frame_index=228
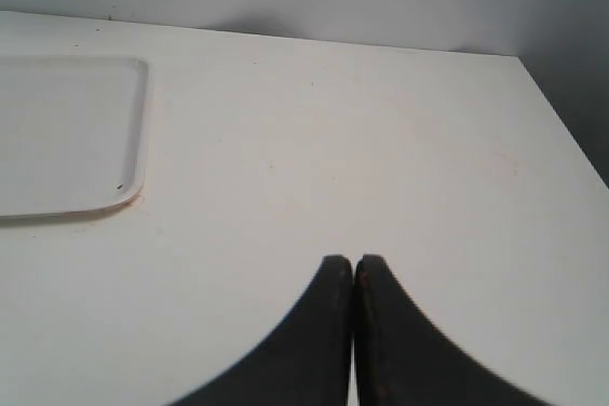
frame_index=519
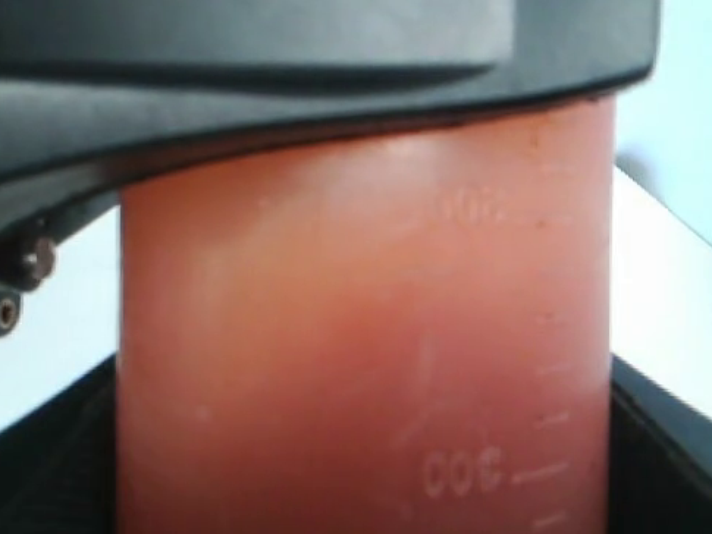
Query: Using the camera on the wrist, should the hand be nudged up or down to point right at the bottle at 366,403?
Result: Up.
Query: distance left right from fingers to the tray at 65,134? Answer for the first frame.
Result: 23.9 cm left.
